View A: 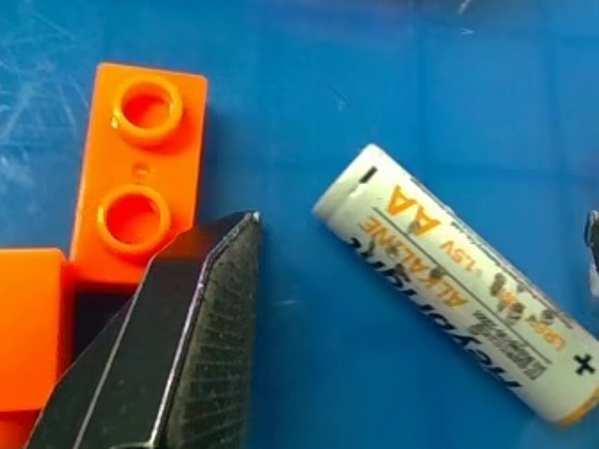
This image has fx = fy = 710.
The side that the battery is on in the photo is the right.
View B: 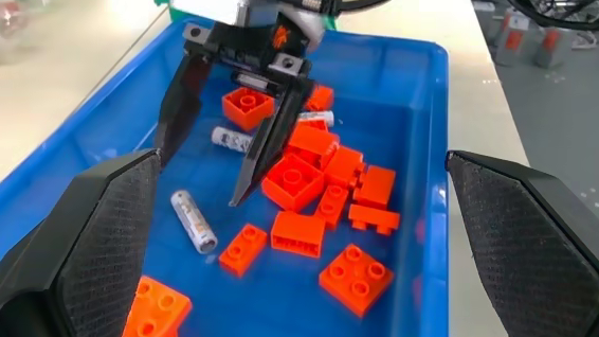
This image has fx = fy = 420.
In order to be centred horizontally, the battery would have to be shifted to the right.
